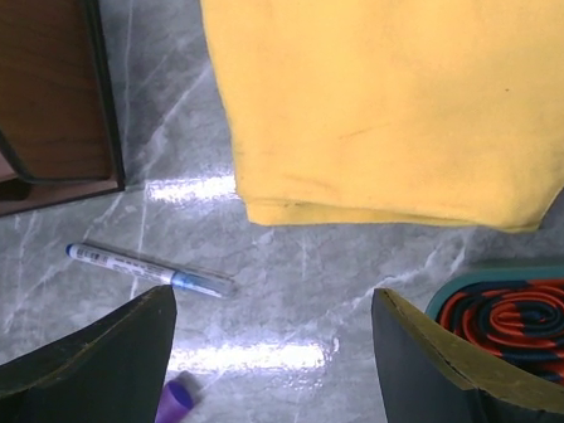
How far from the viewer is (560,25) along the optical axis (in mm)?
246

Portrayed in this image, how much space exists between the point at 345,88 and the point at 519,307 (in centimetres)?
14.9

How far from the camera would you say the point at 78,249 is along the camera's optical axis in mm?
367

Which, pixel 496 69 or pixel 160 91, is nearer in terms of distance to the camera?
pixel 496 69

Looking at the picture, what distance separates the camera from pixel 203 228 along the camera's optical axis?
346 millimetres

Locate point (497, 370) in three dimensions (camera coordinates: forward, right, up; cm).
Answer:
(8.2, 3.7, -2.7)

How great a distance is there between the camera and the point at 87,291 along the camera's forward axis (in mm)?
380

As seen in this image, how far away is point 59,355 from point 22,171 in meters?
0.220

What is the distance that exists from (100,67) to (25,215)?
0.447ft

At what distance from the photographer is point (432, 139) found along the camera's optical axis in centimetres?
26.4

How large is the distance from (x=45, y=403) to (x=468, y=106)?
9.58 inches

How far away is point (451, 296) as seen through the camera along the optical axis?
8.77 inches

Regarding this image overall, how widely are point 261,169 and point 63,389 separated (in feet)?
0.732

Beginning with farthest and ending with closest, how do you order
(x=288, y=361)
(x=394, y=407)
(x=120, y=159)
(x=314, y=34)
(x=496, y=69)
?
(x=120, y=159) > (x=288, y=361) > (x=314, y=34) > (x=496, y=69) > (x=394, y=407)

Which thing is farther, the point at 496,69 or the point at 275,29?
the point at 275,29

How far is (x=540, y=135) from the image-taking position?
0.246m

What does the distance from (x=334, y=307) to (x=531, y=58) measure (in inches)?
7.15

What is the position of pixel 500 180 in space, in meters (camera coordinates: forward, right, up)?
(0.251, 0.111, 0.016)

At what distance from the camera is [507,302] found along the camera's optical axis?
252 millimetres

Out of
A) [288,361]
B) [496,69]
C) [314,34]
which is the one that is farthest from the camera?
[288,361]

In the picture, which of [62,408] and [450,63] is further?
[450,63]

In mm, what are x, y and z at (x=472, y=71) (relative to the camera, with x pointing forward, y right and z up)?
(259, 99, 73)

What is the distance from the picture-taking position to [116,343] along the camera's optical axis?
0.100 m
